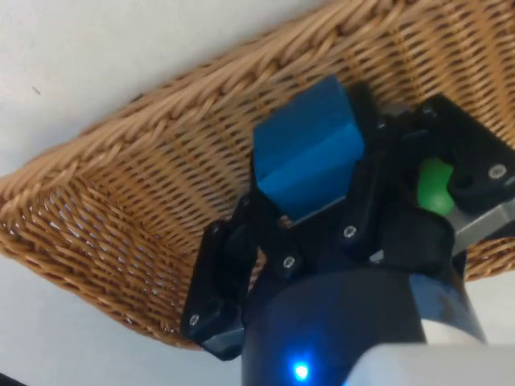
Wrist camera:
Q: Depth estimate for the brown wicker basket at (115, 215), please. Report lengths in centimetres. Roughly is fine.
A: It's 30 centimetres away.
